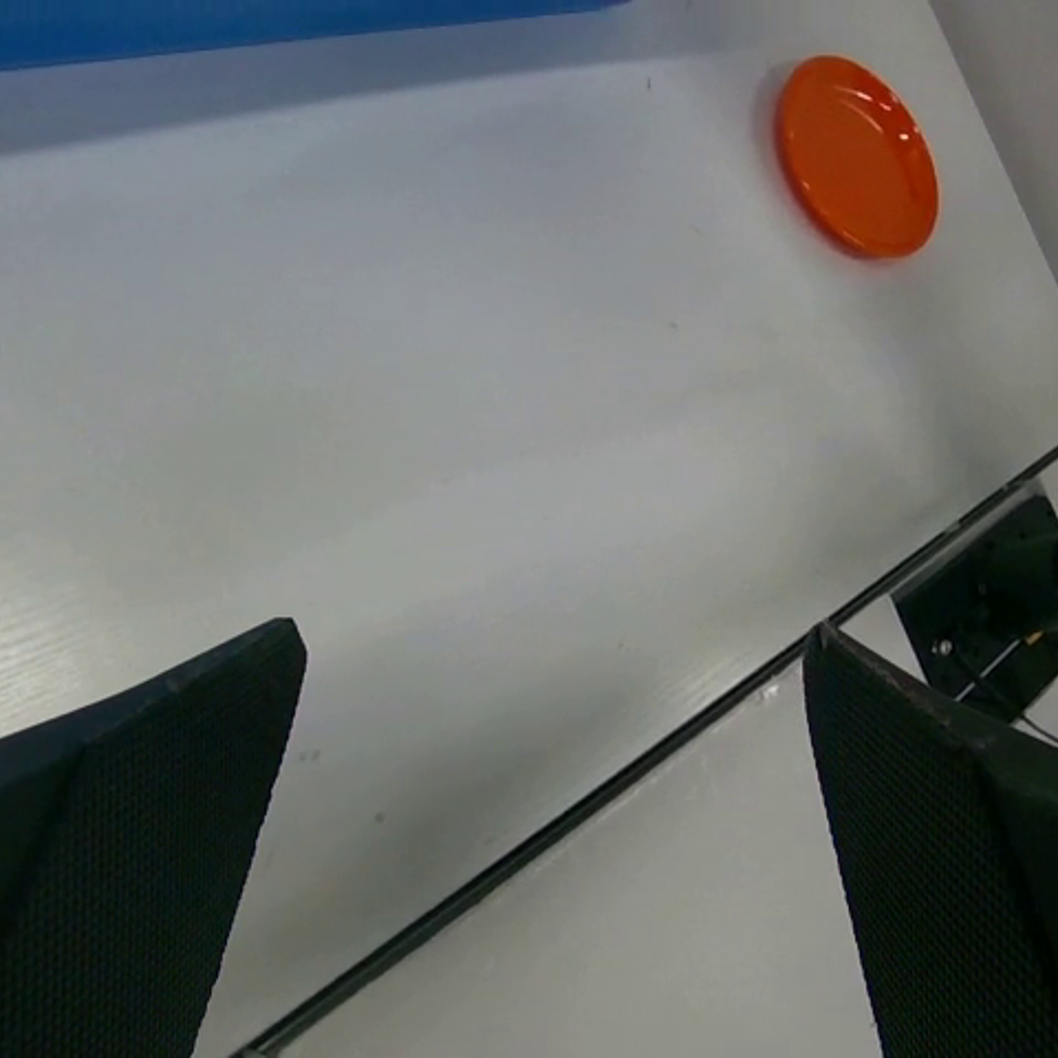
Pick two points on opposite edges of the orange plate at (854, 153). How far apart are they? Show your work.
Physical size ≈ 14.7 cm
Edge pixels: (797, 70), (916, 248)
Apparent size = √((916 - 797)² + (248 - 70)²) = 214 px
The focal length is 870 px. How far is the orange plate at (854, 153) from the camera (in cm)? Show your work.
Depth = focal length × physical size / apparent size = 870 × 14.7 / 214 = 59.8 cm
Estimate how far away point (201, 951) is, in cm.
11.1
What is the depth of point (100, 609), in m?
0.326
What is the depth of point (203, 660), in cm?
12.1
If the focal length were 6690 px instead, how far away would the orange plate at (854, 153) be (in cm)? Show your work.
Depth = focal length × physical size / apparent size = 6690 × 14.7 / 214 = 459.5 cm
